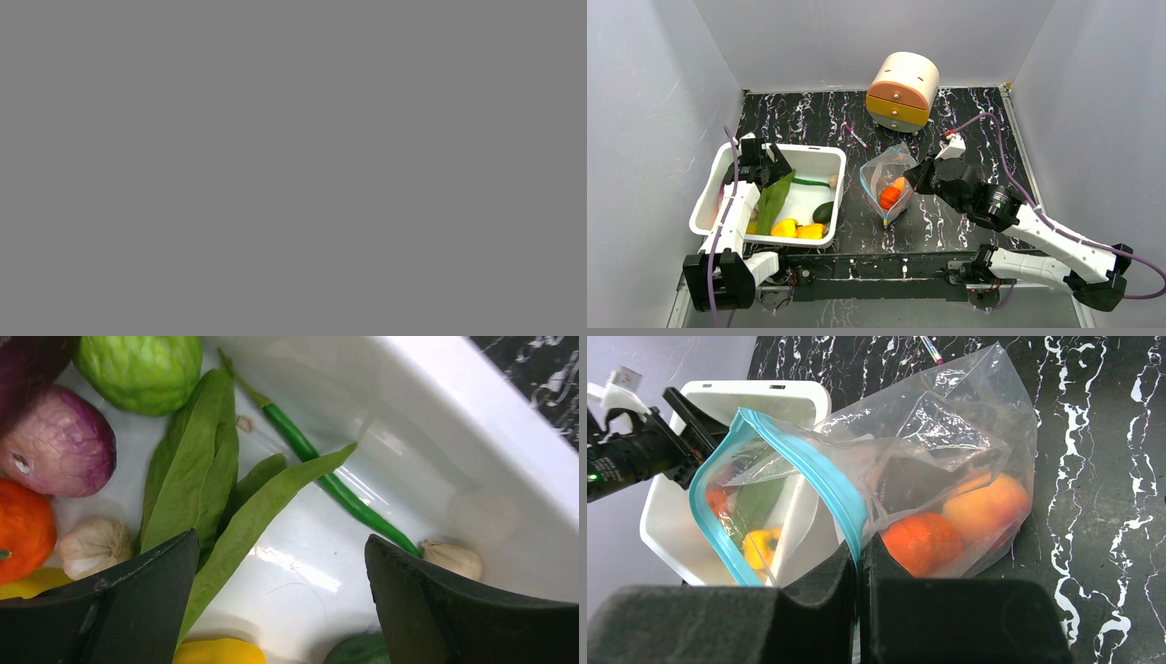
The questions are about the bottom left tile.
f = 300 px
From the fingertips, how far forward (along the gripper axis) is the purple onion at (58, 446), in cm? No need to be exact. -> 5 centimeters or so.
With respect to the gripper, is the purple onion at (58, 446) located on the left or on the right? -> Left!
